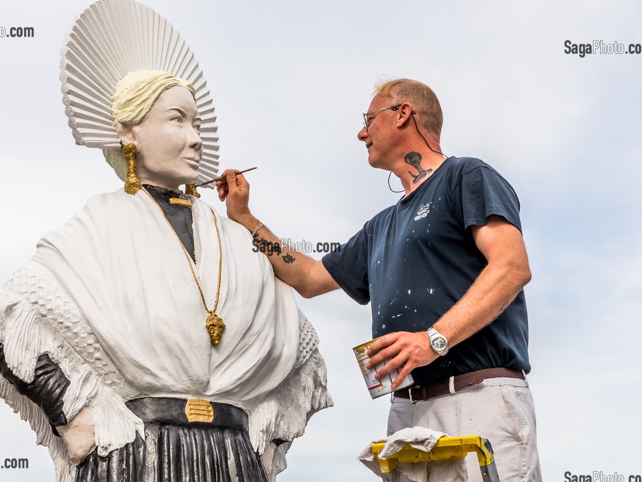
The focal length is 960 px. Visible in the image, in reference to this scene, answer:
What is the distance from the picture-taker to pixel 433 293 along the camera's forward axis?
456 cm

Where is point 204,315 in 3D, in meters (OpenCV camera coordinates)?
(-0.50, 0.32, 4.13)

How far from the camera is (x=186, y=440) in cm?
396

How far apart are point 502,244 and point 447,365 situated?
2.03ft

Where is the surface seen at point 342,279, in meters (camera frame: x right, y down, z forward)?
(0.12, 0.21, 5.36)

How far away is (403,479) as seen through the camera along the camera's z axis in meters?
4.24

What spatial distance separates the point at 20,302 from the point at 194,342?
2.40 ft

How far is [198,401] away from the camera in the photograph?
13.2ft

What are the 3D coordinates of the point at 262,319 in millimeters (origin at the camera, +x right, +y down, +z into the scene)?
(-264, 355, 4332)

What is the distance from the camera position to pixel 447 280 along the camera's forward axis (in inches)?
181

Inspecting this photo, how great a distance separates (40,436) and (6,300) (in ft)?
2.28

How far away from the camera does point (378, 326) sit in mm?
4764

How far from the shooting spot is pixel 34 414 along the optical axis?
166 inches

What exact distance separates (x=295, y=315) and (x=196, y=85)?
1.39 m

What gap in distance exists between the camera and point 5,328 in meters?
3.87

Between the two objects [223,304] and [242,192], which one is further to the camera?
[242,192]

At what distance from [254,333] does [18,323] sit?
3.32 ft

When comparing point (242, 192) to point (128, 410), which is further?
point (242, 192)

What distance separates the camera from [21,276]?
4.03 meters

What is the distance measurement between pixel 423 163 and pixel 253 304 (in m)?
1.36
